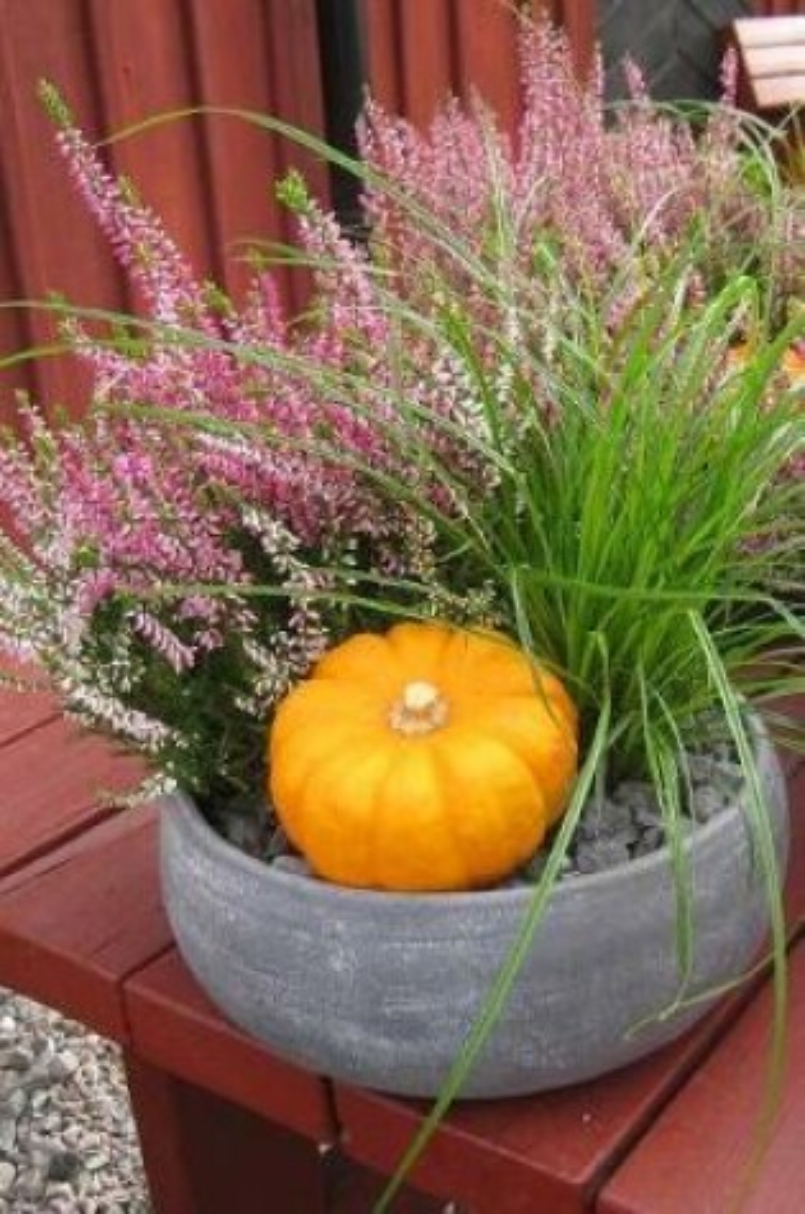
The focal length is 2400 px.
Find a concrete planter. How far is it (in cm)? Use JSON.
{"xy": [453, 957], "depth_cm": 102.2}
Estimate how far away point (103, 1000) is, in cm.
121.6
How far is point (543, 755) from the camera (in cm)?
104.6
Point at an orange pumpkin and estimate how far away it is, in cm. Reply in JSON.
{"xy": [422, 760], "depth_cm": 103.8}
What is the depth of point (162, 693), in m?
1.107
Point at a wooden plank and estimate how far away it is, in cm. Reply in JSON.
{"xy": [218, 1051], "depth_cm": 115.3}
